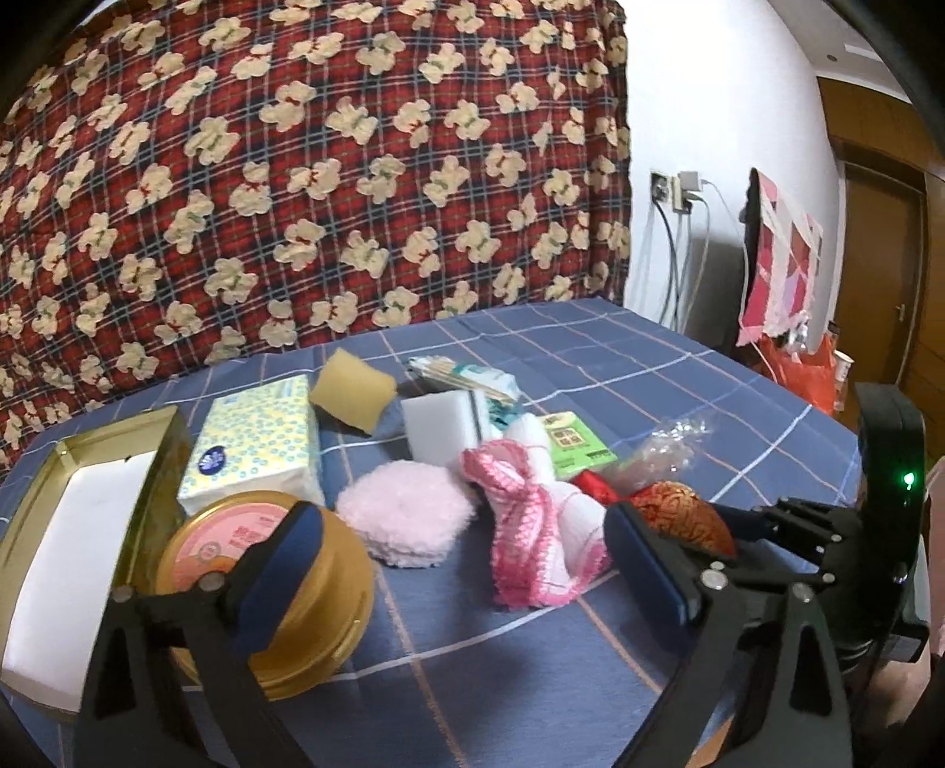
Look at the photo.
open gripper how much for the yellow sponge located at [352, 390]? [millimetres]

Approximately 59 millimetres.

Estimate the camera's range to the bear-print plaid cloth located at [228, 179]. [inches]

Approximately 12.7 inches.

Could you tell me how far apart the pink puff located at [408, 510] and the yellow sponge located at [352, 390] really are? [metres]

Approximately 0.129 metres.

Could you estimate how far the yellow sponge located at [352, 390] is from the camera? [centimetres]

Approximately 27.7 centimetres.

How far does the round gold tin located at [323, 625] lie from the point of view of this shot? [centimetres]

Approximately 11.4 centimetres.

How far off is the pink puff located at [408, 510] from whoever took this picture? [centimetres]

Approximately 18.3 centimetres.

